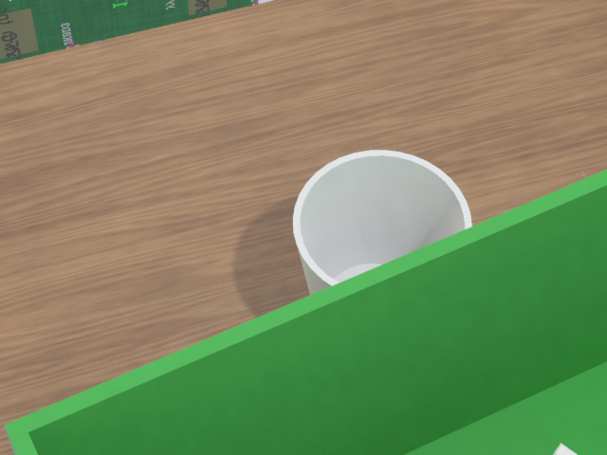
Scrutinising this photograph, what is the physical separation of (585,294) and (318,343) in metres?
0.14

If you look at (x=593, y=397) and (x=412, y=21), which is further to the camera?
(x=412, y=21)

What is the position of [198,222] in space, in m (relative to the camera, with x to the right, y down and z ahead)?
(-0.051, -0.003, 0.793)

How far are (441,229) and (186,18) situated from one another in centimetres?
111.0

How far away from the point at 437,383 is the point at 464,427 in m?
0.06

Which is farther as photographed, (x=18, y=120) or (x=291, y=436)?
(x=18, y=120)

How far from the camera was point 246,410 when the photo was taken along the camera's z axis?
2.007 ft

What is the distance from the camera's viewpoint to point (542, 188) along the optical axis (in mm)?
807

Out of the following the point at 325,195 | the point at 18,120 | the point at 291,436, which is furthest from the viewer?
the point at 18,120

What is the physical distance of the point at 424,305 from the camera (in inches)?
24.09

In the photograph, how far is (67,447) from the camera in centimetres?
56.8

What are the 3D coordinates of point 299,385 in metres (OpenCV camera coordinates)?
(-0.002, 0.060, 0.616)

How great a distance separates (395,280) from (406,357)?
67 mm

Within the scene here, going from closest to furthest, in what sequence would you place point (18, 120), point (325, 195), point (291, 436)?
point (291, 436) → point (325, 195) → point (18, 120)

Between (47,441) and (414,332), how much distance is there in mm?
151

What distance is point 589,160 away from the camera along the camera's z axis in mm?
817

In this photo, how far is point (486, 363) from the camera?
2.249 feet

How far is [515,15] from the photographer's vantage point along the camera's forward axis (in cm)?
86.7

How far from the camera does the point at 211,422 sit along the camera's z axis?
23.83 inches

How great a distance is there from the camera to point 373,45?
0.85m

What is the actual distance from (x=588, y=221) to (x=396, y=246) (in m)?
0.16

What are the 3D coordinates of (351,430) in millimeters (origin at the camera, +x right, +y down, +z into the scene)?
(20, 84, 675)

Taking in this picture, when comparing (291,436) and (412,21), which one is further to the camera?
(412,21)
